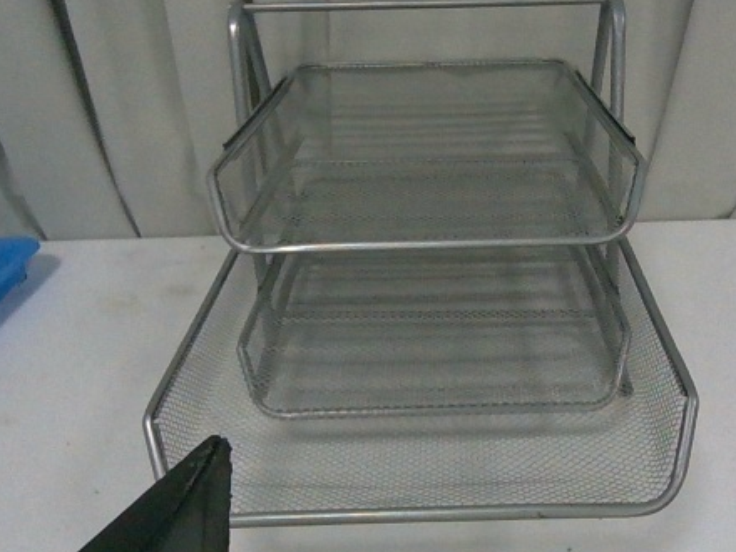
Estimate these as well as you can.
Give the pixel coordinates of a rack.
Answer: column 432, row 240
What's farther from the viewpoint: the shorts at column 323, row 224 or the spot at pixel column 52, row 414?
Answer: Not in the image
